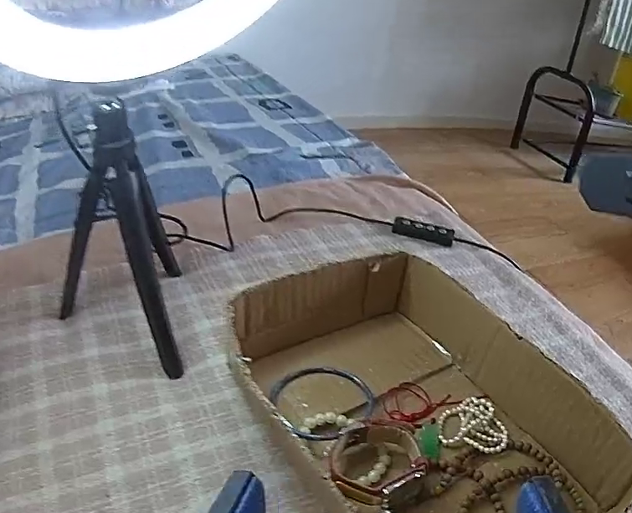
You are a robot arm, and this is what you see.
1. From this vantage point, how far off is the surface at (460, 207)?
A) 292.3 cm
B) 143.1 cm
B)
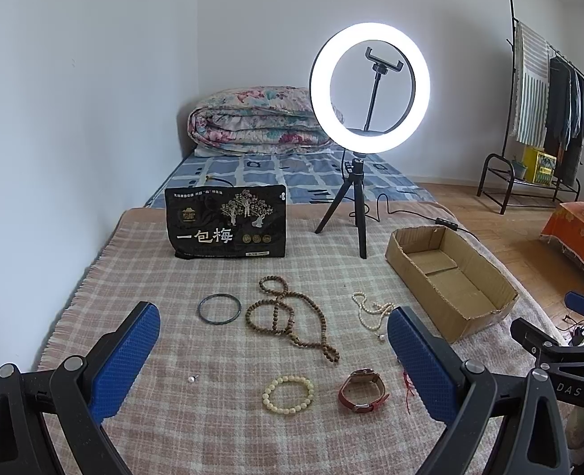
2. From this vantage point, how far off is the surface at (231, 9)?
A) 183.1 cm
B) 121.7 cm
B)
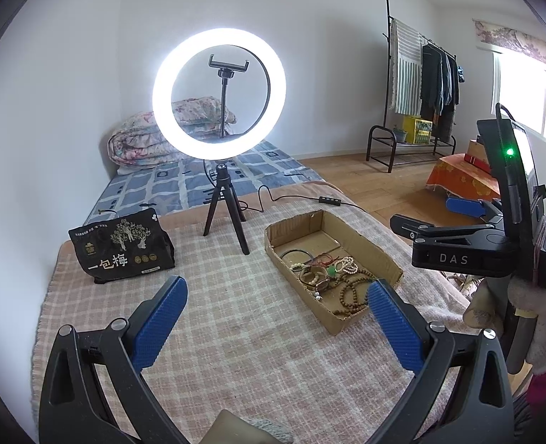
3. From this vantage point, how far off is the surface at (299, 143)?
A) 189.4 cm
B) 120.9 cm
A)
